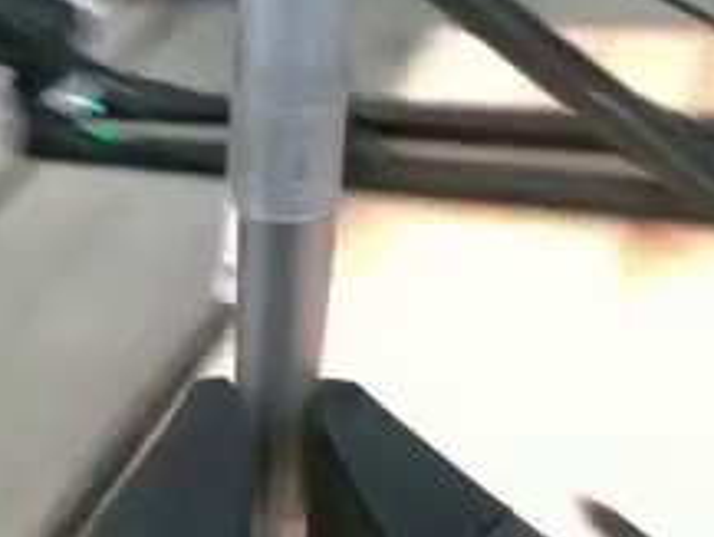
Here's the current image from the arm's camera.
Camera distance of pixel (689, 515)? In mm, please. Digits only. 465
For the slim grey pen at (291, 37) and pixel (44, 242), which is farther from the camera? pixel (44, 242)
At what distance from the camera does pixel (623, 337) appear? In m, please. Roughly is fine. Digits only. 0.55
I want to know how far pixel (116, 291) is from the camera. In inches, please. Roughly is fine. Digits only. 86
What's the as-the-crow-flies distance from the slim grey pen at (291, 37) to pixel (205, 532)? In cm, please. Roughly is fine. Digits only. 4
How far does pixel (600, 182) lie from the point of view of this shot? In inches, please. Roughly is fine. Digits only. 24
